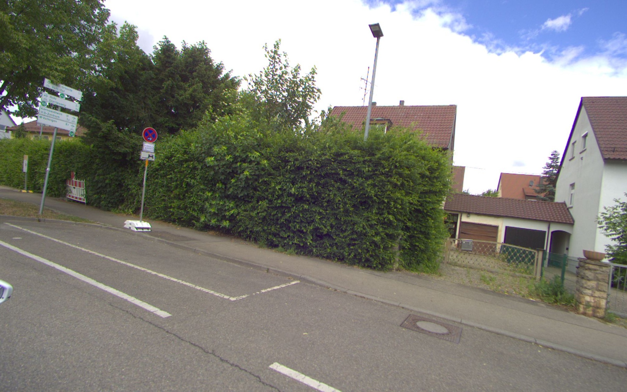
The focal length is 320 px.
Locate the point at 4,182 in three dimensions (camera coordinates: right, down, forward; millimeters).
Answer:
(-18423, -1273, 19106)

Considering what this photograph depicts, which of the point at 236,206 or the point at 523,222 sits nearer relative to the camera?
the point at 236,206

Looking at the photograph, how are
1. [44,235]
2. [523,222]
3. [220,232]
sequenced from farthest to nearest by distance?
[523,222], [220,232], [44,235]

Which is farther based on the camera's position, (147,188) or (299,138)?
(147,188)

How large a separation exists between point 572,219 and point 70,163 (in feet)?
95.5

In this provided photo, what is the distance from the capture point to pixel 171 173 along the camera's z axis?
11601mm

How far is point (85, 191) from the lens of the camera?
14065mm

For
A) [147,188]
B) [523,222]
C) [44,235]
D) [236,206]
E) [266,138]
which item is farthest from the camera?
[523,222]

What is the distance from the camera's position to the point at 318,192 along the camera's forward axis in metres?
8.55

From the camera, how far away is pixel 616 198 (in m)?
17.1

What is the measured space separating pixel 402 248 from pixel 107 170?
11.9 m

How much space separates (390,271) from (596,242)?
16146 millimetres

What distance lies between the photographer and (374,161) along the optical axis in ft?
26.6

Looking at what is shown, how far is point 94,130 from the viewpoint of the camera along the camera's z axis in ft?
36.9

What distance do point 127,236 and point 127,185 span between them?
4.95 meters

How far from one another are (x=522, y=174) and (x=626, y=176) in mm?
43202

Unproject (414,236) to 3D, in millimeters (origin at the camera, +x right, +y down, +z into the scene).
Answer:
(2852, 857, 9234)

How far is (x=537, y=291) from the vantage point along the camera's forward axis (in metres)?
7.61

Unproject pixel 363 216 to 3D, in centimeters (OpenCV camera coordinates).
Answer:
(124, 29, 824)

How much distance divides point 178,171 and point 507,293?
10485 millimetres

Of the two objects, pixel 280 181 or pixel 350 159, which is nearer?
pixel 350 159

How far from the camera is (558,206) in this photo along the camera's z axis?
23068mm

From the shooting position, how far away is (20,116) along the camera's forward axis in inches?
508
